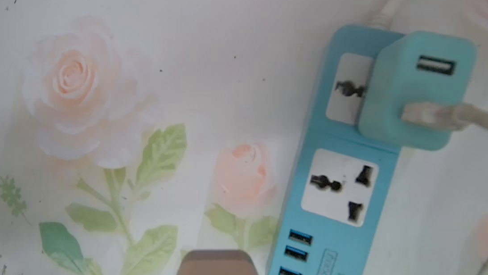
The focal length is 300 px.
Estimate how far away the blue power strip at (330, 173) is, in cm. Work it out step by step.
Real size ~ 5.1 cm
Edge pixels: (295, 164), (387, 189)
Size in the image = sqrt((387 - 295)**2 + (189 - 164)**2) = 95 px
Distance from the camera = focal length * real size / size in the image = 300 * 5.1 / 95 = 16.1 cm
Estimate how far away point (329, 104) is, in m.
0.167
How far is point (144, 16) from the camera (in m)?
0.221
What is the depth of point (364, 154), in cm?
16.4
